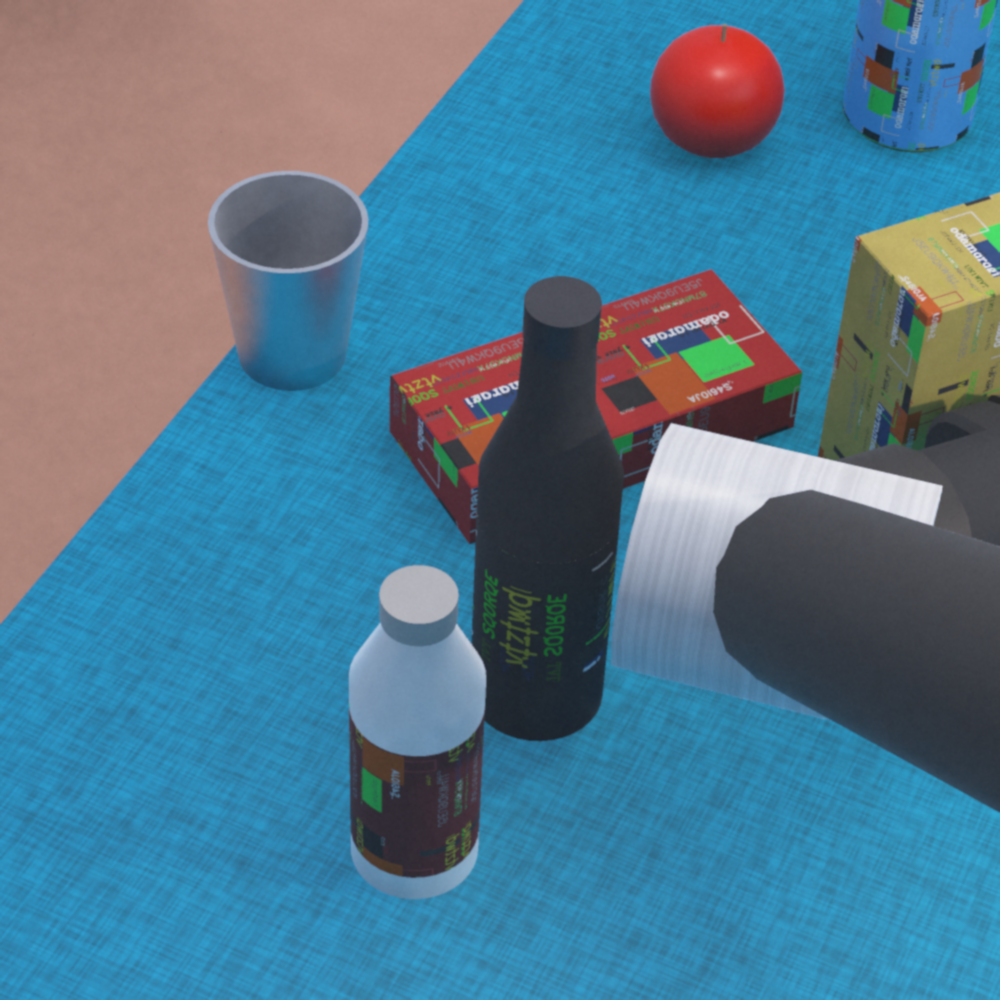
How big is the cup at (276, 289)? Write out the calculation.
Real size ≈ 10.7 cm
Endpoints: (261, 384), (296, 171)
Size in the image = sqrt((296 - 261)^2 + (384 - 171)^2) = 216 px
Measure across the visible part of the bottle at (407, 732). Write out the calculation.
Real size ≈ 5.3 cm
Endpoints: (349, 732), (483, 732)
Size in the image = 483 - 349 = 134 px
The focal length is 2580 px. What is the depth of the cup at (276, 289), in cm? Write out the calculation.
Depth = focal length * real size / size in the image = 2580 * 10.7 / 216 = 127.8 cm
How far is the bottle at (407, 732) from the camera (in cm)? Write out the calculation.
Depth = focal length * real size / size in the image = 2580 * 5.3 / 134 = 102.0 cm
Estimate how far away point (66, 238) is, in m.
2.765
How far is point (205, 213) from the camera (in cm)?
280.2
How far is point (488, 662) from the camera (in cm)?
111.4
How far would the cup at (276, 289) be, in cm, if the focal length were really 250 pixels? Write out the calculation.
Depth = focal length * real size / size in the image = 250 * 10.7 / 216 = 12.4 cm
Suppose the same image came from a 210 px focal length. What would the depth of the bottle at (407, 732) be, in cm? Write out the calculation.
Depth = focal length * real size / size in the image = 210 * 5.3 / 134 = 8.3 cm
